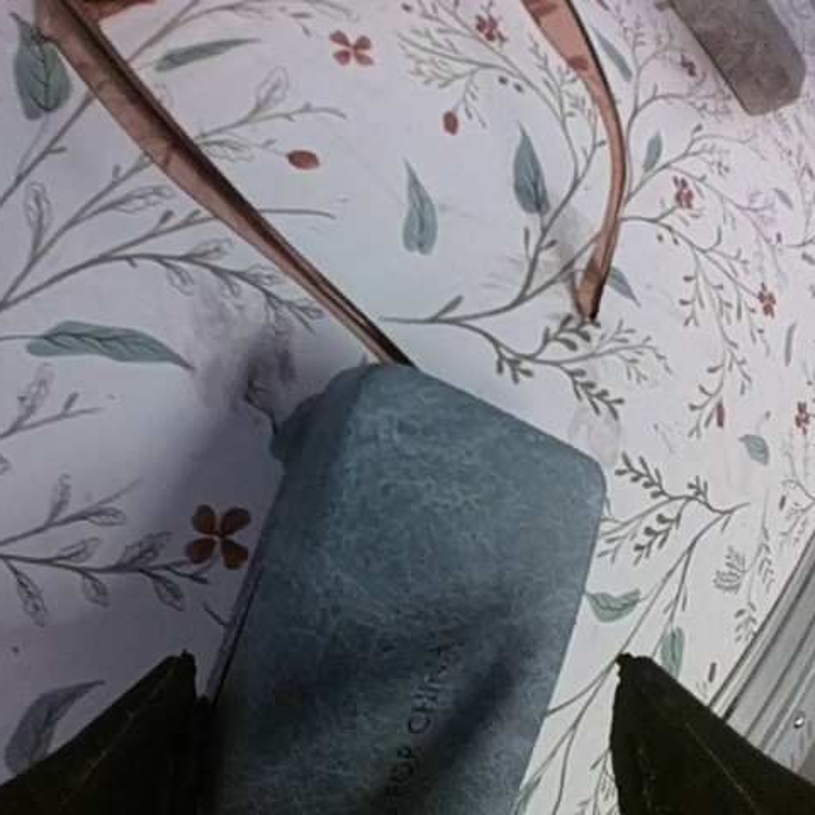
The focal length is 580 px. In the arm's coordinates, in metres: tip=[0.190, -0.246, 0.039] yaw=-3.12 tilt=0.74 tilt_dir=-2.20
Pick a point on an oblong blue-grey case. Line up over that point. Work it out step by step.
Oblong blue-grey case: at (401, 627)
Where the gripper would land: (407, 692)
Error right in the image ~ -0.002 m
Error up in the image ~ 0.013 m
Image right, in the arm's axes = (cos(yaw), sin(yaw)) = (cos(-3.12), sin(-3.12)) = (-1.000, -0.022)
Image up, in the arm's axes = (-sin(yaw), cos(yaw)) = (0.022, -1.000)
Move = error right * image right + error up * image up = -0.002 * (-1.000, -0.022) + 0.013 * (0.022, -1.000) = (0.002, -0.013) m
Target = tip + move = (0.190, -0.246) + (0.002, -0.013) = (0.192, -0.259) m
Distance to move = sqrt(0.002**2 + (-0.013)**2) = 0.013 m
Lined up to begin with (within 0.02 m)? 0.013 < 0.02, so yes
